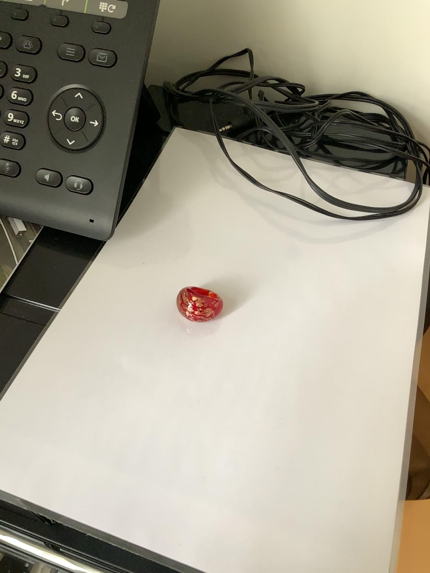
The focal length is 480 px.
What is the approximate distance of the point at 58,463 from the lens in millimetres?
243

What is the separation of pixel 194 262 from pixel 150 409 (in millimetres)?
107

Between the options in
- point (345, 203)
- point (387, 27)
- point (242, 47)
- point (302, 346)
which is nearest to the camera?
point (302, 346)

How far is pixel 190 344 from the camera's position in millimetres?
285

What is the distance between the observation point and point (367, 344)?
28cm

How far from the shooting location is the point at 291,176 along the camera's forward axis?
0.38 m

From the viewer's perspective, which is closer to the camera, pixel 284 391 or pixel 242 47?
pixel 284 391

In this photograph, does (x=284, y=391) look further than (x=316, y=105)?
No

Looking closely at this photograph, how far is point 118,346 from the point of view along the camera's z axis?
11.1 inches

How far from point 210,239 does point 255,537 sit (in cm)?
19

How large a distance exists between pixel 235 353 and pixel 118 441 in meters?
0.08

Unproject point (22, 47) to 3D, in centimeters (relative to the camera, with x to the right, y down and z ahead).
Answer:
(-12, -15, 31)

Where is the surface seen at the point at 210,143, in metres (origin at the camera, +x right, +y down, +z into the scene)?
(0.00, -0.11, 0.40)

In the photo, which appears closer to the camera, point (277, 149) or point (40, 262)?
point (40, 262)

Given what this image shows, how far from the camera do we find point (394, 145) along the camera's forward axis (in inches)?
15.3

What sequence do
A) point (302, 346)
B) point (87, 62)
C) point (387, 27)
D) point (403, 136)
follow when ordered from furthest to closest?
point (403, 136) > point (387, 27) > point (87, 62) > point (302, 346)

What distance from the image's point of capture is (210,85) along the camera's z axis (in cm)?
48

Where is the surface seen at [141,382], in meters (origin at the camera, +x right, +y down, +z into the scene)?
(-0.04, 0.06, 0.27)

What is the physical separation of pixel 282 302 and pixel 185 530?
14cm

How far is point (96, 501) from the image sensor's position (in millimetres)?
233

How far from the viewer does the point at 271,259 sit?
33cm

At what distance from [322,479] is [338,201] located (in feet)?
0.66

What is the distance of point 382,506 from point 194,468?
0.30ft
